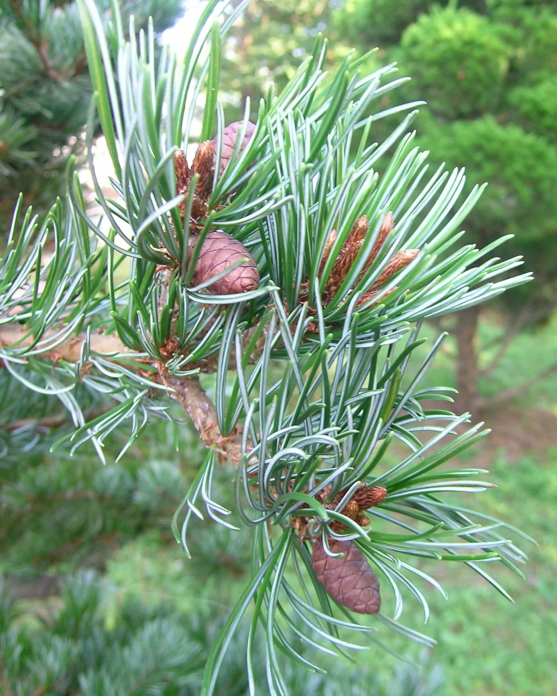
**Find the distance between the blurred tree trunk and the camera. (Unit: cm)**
around 432.8 centimetres

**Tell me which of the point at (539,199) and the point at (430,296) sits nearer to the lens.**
the point at (430,296)

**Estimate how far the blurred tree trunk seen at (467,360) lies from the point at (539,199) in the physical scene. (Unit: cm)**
around 125.5 centimetres

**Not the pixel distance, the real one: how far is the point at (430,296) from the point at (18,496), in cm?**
around 83.6 centimetres

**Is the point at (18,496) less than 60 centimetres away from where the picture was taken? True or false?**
false

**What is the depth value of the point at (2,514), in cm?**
around 119.8 centimetres

